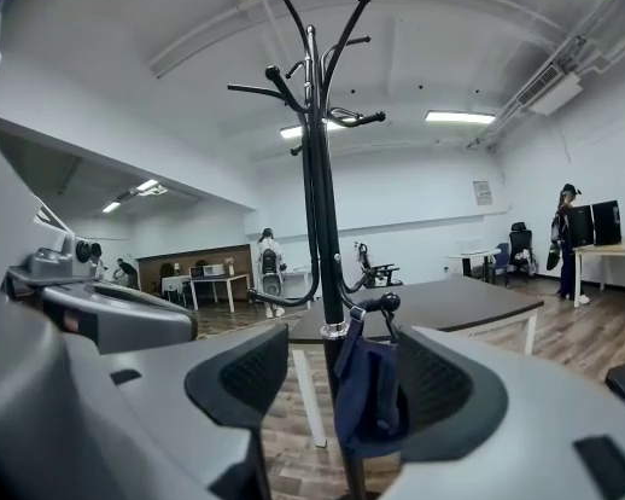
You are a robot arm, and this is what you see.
Looking at this photo, what's the depth of pixel (473, 273), in metres? Tell me briefly. Answer: I'd estimate 2.72 metres.
Out of pixel (258, 122) and pixel (255, 221), which is closer in? Tell me briefly. Answer: Pixel (258, 122), by the look of it.
For the log: distance between pixel (473, 273) and pixel (255, 221), in metres? Tell me briefly. Answer: I'd say 4.88 metres.
What depth would a depth sensor at the camera report for pixel (291, 303), in metres? Tell me briefly. Answer: Pixel (291, 303) sits about 0.30 metres away.
Is pixel (372, 192) or is pixel (363, 97) the farther one from the camera? Tell me briefly. Answer: Pixel (372, 192) is farther.
Depth estimate for pixel (220, 105), please. Answer in metres. Tell me briefly. Answer: Its depth is about 2.27 metres.
